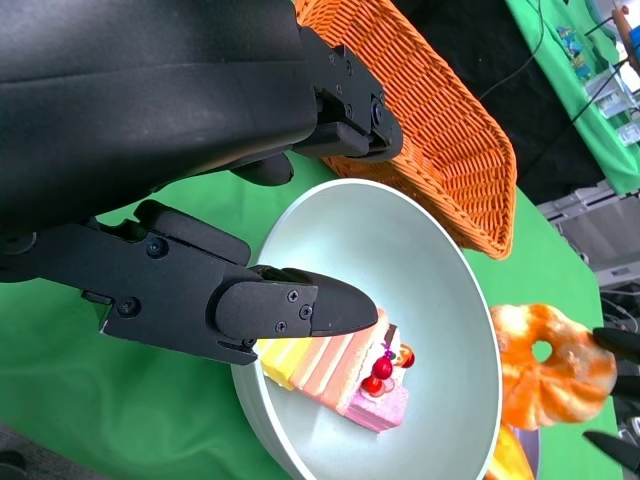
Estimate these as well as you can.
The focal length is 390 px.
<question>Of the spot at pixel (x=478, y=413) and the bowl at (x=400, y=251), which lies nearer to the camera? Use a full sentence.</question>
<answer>Between the spot at pixel (x=478, y=413) and the bowl at (x=400, y=251), the one closer to the camera is the spot at pixel (x=478, y=413).</answer>
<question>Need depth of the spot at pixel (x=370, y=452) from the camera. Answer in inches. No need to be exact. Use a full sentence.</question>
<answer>From the viewpoint of this photo, the spot at pixel (x=370, y=452) is 10 inches away.</answer>
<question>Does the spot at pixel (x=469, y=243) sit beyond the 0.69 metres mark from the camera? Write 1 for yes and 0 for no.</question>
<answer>0</answer>
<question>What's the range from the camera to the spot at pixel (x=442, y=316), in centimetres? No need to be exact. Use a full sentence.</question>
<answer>Relative to the camera, the spot at pixel (x=442, y=316) sits at a depth of 31 centimetres.</answer>
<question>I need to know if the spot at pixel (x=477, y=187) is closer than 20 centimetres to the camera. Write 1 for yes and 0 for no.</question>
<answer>0</answer>
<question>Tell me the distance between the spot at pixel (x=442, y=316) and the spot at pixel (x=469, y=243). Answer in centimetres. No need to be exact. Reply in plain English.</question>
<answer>Straight-line distance, the spot at pixel (x=442, y=316) to the spot at pixel (x=469, y=243): 8 centimetres.</answer>
